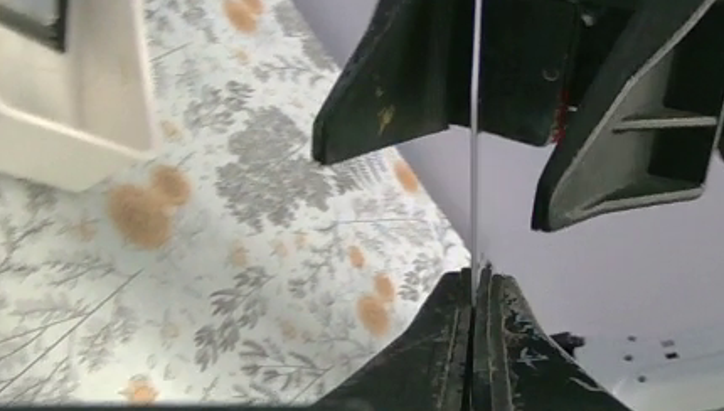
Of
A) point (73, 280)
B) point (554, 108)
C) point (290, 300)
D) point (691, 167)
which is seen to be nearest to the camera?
point (691, 167)

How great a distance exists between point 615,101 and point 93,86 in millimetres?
392

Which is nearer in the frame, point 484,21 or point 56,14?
point 484,21

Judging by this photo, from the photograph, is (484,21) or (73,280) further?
(73,280)

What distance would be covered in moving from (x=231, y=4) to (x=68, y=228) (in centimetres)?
32.8

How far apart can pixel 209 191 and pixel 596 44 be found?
1.204 ft

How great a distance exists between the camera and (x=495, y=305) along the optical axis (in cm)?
11.7

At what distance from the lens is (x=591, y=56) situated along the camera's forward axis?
237 millimetres

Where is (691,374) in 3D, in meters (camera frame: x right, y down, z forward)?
(0.219, 0.114, 0.455)

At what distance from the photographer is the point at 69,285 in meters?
0.427

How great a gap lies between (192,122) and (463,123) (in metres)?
0.352

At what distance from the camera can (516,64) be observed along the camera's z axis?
0.803 feet

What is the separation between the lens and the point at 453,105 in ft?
0.834

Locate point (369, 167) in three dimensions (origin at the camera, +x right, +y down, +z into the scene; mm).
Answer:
(11, -39, 749)

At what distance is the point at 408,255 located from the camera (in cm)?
72.0

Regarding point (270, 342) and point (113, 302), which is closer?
point (113, 302)

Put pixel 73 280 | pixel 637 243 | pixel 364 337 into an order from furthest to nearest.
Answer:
pixel 637 243, pixel 364 337, pixel 73 280

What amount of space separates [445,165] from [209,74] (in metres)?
0.298

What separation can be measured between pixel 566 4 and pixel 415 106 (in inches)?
2.36

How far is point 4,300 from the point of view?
0.394 m

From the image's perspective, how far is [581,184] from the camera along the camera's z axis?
173 millimetres

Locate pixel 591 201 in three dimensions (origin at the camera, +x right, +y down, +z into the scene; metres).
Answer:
(0.060, -0.001, 0.181)

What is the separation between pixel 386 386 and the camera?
0.085m
